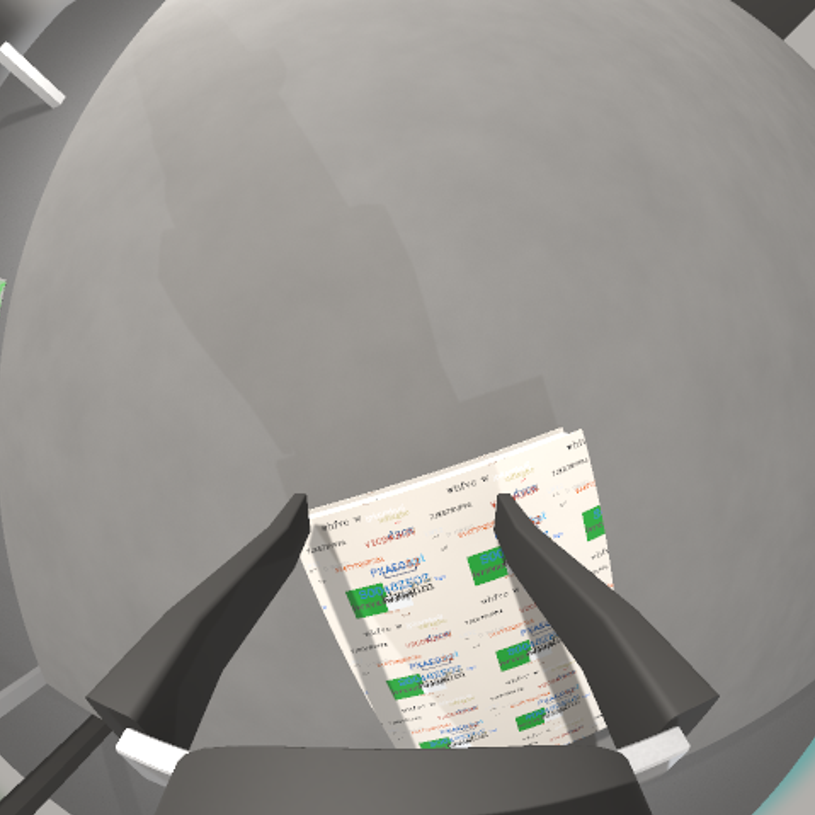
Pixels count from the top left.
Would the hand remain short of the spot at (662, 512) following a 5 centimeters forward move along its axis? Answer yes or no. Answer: No.
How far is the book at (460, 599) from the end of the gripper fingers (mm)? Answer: I estimate 46 millimeters.
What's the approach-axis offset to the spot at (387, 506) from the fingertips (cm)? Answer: Roughly 0.6 centimeters.
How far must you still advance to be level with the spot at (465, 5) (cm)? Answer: About 10.5 centimeters, forward only.
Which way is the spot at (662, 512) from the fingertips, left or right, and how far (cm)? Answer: I'd say 13.8 centimeters to the right.
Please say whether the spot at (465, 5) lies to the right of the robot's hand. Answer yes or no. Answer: Yes.
